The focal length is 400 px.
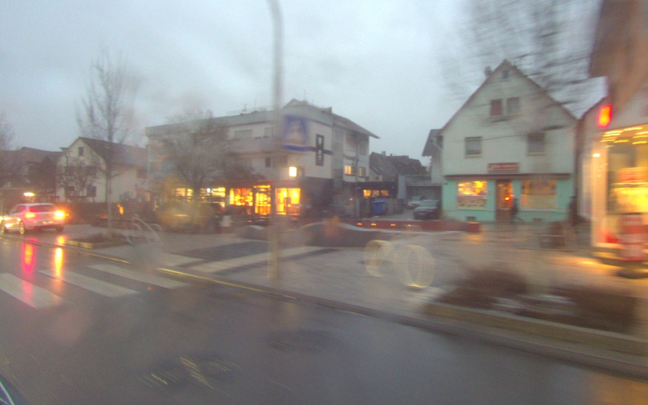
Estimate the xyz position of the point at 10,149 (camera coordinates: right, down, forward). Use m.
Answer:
(-18.53, -3.04, 23.30)

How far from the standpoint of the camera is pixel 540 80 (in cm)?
534

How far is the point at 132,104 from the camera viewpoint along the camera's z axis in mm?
14645

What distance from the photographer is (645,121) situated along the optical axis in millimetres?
7826

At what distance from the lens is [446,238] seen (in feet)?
55.3

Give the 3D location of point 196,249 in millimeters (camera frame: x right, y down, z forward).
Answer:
(-3994, 1434, 12483)

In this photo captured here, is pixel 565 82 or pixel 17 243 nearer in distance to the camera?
pixel 565 82

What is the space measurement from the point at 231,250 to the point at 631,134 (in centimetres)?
1064

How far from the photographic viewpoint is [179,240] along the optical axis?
15279 mm

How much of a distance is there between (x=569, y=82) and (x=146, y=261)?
10.1 m

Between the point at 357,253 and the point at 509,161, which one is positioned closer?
the point at 357,253

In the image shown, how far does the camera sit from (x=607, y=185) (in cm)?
942

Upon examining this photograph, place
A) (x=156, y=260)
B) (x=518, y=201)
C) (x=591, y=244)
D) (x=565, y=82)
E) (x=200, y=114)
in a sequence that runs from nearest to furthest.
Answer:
(x=565, y=82)
(x=156, y=260)
(x=591, y=244)
(x=200, y=114)
(x=518, y=201)

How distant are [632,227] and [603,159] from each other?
1.64 metres

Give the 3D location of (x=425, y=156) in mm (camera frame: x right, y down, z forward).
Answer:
(12393, -5479, 48780)

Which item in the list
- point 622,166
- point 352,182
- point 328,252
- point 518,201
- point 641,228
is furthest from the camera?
point 352,182

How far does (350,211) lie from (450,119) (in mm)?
10448

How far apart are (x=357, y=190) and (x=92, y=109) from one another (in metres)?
35.9

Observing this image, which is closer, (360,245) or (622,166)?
(622,166)

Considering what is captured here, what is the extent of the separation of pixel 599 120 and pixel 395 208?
755 inches

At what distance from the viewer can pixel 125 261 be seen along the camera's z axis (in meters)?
10.7

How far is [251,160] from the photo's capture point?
3990 centimetres

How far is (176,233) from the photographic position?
17.7 meters
